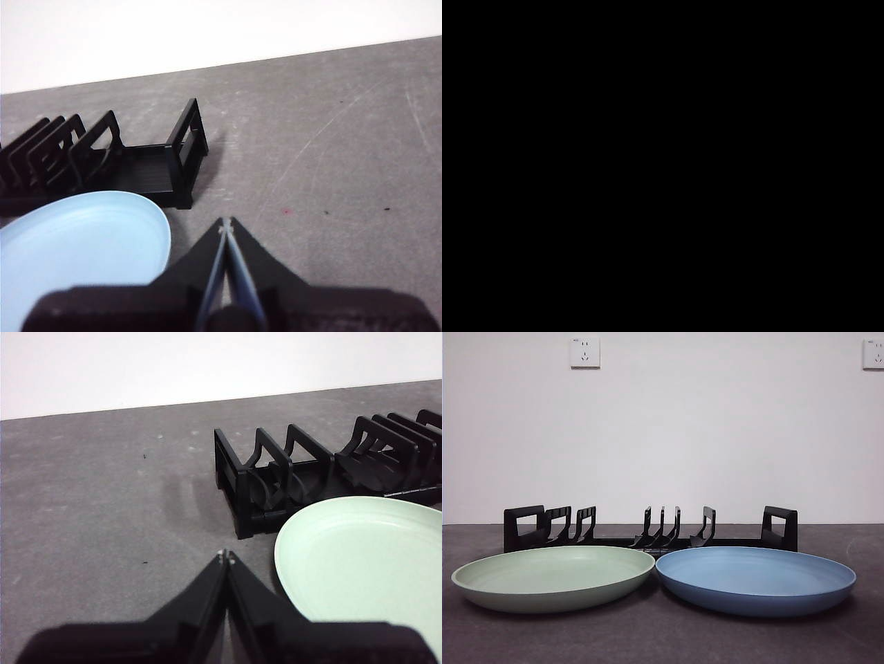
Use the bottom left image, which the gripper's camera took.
Query: Relative to the claw's center line in the wrist camera, how far up or down is the green plate @ x=366, y=568?
[A] 86 millimeters up
[B] 86 millimeters down
Result: [B] 86 millimeters down
Query: With respect to the gripper, is the green plate @ x=366, y=568 located on the left or on the right?
[A] left
[B] right
Result: [B] right
Query: Tell me the along-axis distance from the gripper's tips to the green plate @ x=366, y=568.
[A] 372 millimeters
[B] 128 millimeters
[C] 219 millimeters
Result: [B] 128 millimeters
